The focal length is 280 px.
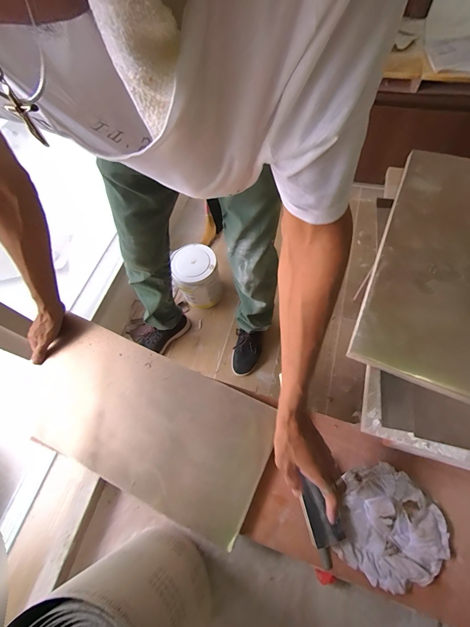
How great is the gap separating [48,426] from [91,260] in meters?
0.932

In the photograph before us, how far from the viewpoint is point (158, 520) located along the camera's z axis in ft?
1.873

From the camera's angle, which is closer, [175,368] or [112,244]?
[175,368]

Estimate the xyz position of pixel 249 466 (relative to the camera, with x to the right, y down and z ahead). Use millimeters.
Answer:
(28, 288, 534)

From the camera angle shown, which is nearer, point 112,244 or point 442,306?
point 442,306

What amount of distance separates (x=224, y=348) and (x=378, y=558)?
740 millimetres

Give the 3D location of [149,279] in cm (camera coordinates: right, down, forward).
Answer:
(-24.8, -9.7, 82.0)

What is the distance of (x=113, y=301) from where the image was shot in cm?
124.3

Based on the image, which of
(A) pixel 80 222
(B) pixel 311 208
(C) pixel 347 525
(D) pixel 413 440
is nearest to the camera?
(B) pixel 311 208

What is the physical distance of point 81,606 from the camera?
0.287m

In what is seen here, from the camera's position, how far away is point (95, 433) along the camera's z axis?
55.8 centimetres

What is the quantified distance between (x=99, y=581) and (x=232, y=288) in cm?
99.6

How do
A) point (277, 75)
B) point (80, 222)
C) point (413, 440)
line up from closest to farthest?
point (277, 75), point (413, 440), point (80, 222)

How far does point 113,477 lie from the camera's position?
51.7 centimetres

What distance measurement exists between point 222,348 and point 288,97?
0.963 metres

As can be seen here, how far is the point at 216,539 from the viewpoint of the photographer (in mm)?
478

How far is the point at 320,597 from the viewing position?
0.503m

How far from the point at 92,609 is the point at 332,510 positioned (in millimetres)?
300

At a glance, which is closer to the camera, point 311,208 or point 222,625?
point 311,208

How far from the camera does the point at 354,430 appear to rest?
1.821 ft

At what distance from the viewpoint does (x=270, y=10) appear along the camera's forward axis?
0.135 metres

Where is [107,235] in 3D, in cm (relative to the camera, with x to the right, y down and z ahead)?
(-64.8, -39.7, 144.2)

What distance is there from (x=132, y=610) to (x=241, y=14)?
502 mm
